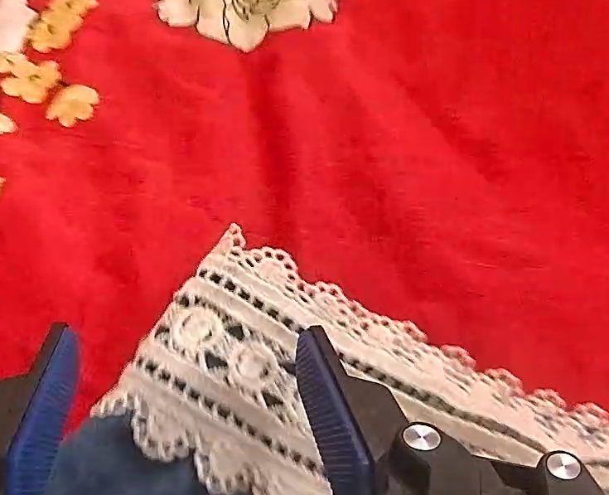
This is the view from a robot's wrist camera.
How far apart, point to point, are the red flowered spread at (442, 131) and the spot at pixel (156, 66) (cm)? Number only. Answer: 12.8
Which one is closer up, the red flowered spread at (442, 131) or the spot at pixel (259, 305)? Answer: spot at pixel (259, 305)
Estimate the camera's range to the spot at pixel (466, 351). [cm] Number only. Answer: 16.0
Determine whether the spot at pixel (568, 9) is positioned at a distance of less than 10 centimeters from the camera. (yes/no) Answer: no
